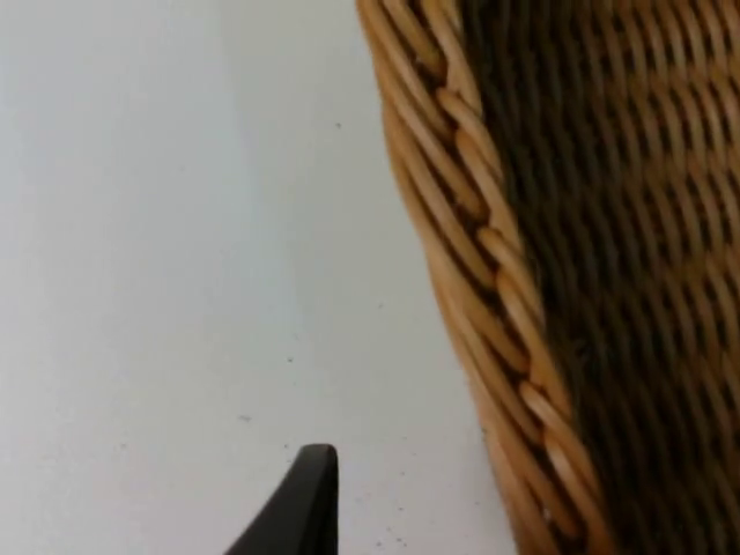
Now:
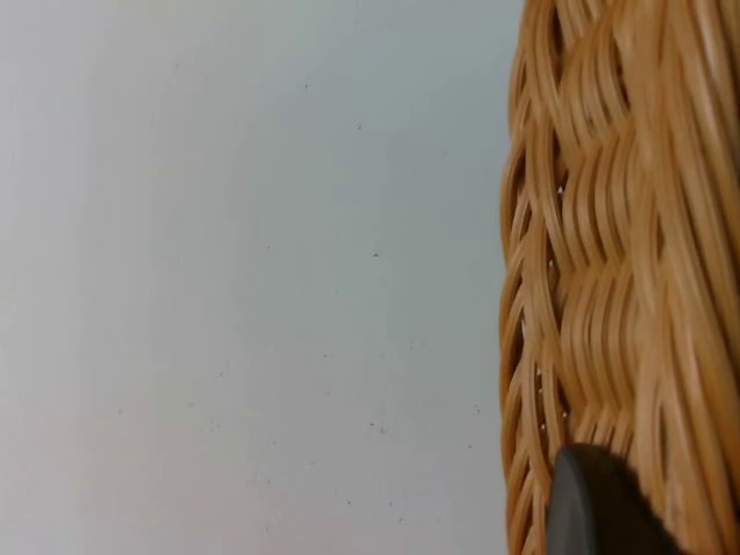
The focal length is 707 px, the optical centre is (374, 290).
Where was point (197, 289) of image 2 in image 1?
[249, 225]
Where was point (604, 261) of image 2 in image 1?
moved
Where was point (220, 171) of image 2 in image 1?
[263, 20]
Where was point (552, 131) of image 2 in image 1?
moved
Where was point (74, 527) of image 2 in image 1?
out of view
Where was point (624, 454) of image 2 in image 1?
on the gripper
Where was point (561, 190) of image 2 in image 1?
moved
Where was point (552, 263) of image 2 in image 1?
moved
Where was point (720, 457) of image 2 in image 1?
on the gripper
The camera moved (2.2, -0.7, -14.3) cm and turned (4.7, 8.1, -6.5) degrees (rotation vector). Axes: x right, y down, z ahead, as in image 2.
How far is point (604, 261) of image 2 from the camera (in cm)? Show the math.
Match in image 1: it moved, so can't triangulate
Estimated depth ≈ 11.7 cm
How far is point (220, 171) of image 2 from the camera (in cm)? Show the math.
Match in image 1: (263, 20)
Lens distortion: small
Without the rotation = (263, 20) rotated by (-4.7, -8.1, 6.5) degrees = (191, 61)
Parallax in y = 61 - 171 = -110 px
Pixels from centre = 61 - 290 = -229 px
Depth = (focal length · move down - pixels from centre · move ahead) / parallax = (707 · (-0.7) - (-229) · (-14.3)) / (-110) = (-494.9 - 3274.7) / (-110) = -3769.6 / (-110) = 34.3 cm
